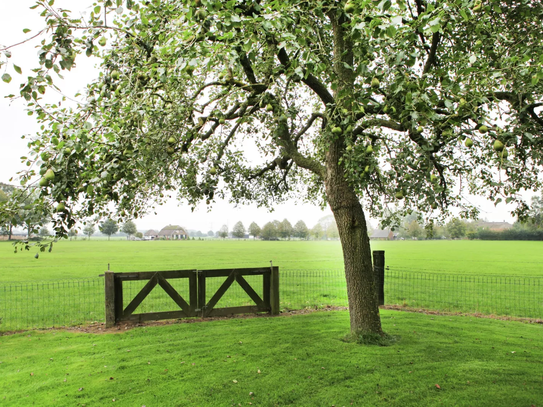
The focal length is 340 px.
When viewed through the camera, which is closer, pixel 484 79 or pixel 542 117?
pixel 484 79

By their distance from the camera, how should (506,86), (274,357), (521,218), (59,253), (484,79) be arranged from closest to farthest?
(484,79) → (506,86) → (274,357) → (521,218) → (59,253)

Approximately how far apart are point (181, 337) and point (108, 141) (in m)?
5.22

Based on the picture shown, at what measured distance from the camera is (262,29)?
308 centimetres

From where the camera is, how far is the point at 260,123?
1055 centimetres

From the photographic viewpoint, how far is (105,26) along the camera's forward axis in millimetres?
3758

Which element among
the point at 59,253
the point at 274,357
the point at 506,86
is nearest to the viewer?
the point at 506,86

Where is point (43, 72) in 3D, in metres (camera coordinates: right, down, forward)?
(-2.10, -1.21, 3.11)

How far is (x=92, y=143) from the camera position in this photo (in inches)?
149

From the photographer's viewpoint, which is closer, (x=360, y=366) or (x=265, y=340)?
(x=360, y=366)

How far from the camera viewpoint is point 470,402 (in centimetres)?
473

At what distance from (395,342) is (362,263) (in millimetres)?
1745

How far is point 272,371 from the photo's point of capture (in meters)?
5.65

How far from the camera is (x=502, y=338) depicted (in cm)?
778

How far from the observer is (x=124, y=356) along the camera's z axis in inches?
252

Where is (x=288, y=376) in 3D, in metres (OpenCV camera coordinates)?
(0.27, 2.73, 5.44)

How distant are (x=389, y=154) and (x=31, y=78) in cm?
538

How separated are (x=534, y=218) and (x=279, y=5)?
6.80 m

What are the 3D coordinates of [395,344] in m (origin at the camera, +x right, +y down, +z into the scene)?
(2.47, 2.82, 6.97)

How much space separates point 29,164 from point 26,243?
833mm

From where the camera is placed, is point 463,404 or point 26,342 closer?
point 463,404

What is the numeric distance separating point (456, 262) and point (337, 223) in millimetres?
27964

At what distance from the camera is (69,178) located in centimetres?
334
